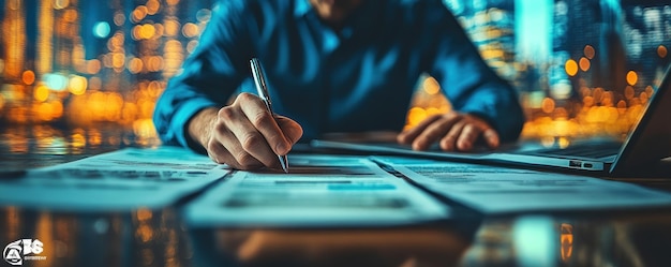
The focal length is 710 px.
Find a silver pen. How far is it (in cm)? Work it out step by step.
Pixel: (266, 100)
Edge pixels: (253, 58), (287, 173)
Span in the image = √((287 − 253)² + (173 − 58)²) = 120 px
Actual span ≈ 13.0 cm
Distance from the camera = focal length × actual span ÷ span in the image = 710 × 13.0 ÷ 120 = 76.9 cm
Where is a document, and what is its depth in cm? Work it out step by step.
Pixel: (314, 197)
Edge pixels: (188, 206), (443, 204)
Span in the image = √((443 − 188)² + (206 − 204)²) = 255 px
Actual span ≈ 20.6 cm
Distance from the camera = focal length × actual span ÷ span in the image = 710 × 20.6 ÷ 255 = 57.4 cm
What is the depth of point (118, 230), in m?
0.505
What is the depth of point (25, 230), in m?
0.517
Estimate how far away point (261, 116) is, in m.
0.738
